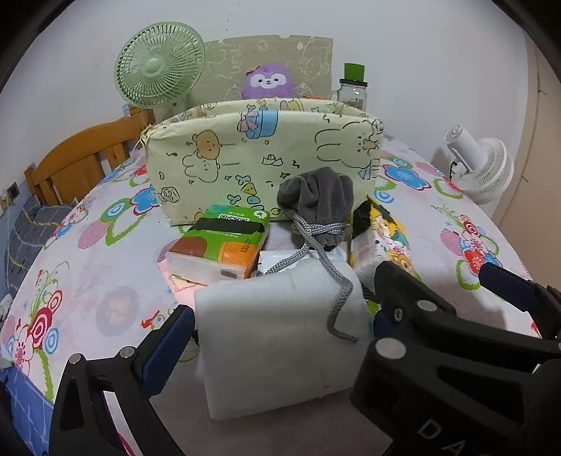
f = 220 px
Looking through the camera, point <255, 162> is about 15cm away.
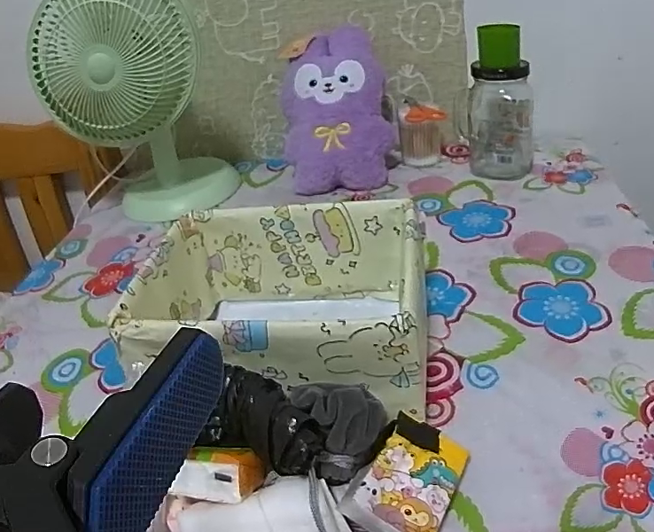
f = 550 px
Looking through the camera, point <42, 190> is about 87cm away.
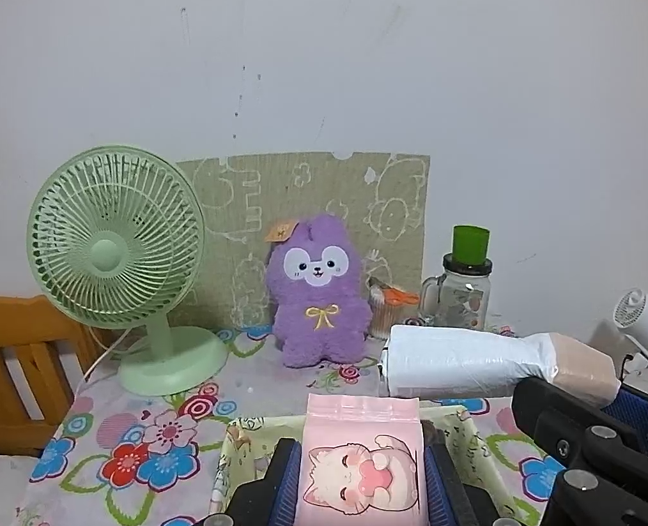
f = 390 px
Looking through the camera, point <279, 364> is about 54cm away.
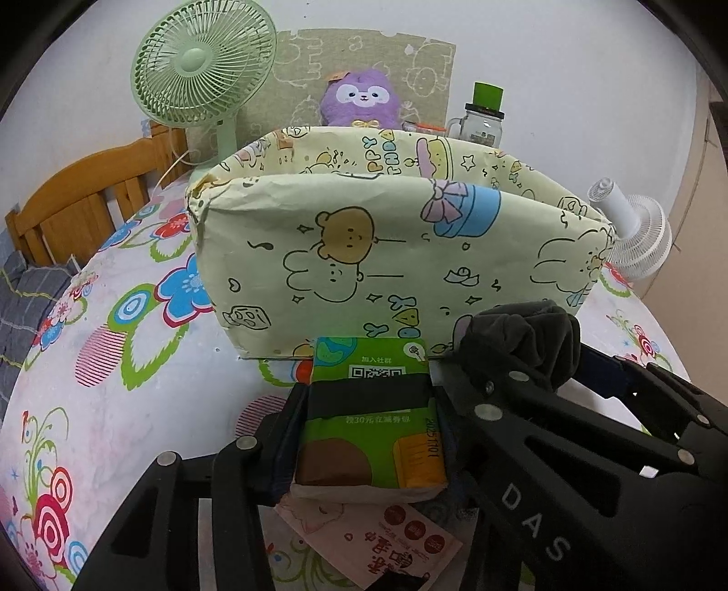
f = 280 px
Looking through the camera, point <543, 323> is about 10cm away.
